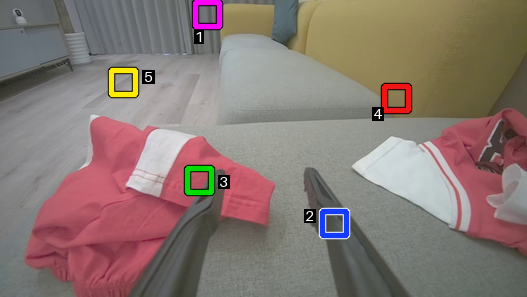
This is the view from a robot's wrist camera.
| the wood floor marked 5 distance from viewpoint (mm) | 1860 |
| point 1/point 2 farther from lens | point 1 |
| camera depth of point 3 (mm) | 181 |
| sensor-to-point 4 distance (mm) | 678 |
